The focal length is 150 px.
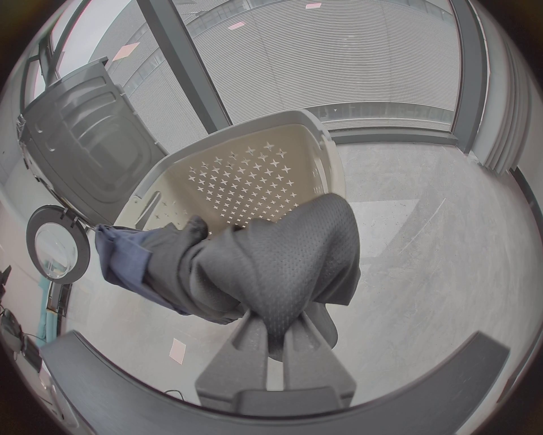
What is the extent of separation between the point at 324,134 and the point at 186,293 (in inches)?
8.83

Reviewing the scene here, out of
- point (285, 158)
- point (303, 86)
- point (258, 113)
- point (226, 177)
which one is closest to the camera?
point (285, 158)

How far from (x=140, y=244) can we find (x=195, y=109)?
742mm

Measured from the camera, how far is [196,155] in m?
0.300

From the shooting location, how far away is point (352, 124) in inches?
26.96

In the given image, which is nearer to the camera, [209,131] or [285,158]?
[285,158]

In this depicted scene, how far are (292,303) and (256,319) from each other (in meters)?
0.020

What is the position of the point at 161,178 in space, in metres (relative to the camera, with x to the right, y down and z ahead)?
(-0.281, -0.098, 0.312)

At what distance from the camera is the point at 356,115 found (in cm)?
64.4

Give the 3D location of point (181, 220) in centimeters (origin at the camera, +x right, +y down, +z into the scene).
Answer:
(-25.2, 0.9, 36.8)

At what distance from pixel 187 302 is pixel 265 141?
0.943 ft

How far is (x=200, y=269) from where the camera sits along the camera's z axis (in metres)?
0.092

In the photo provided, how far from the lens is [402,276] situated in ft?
0.992

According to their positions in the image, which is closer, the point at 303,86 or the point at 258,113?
the point at 303,86

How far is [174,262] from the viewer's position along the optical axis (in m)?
0.131

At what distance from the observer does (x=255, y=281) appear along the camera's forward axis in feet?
0.225

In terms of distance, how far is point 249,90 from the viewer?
2.044 feet

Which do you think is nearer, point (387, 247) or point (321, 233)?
point (321, 233)

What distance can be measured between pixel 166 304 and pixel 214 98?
2.975 feet

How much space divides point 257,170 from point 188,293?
0.899 feet

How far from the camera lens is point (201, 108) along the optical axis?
574 millimetres

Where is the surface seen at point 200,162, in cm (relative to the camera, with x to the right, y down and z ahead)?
(-16.9, -13.0, 31.5)

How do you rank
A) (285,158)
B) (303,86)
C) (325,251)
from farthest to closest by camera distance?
(303,86), (285,158), (325,251)
